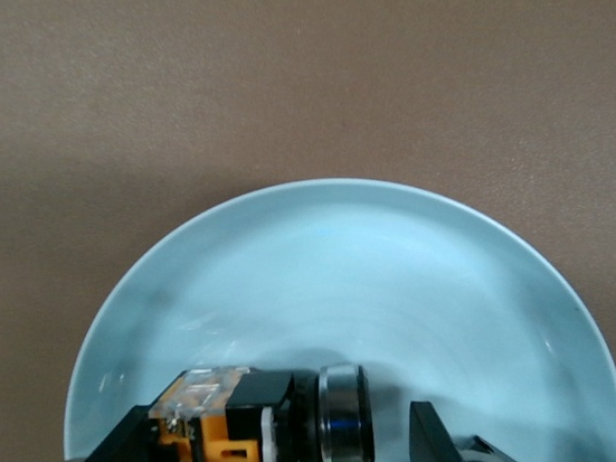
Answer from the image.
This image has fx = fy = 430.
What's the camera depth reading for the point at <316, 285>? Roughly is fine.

around 15 cm

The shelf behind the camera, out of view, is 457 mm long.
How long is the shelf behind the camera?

457 mm

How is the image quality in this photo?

It is a little soft and grainy, with fairly dim lighting.

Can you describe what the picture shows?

A black and orange component with a shiny metal ring sits on a pale blue plate on a brown surface, with dark gripper fingers at the bottom edge.

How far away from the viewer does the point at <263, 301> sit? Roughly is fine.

around 15 cm

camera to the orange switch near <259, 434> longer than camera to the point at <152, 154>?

no

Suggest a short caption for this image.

Electrical part on a plate

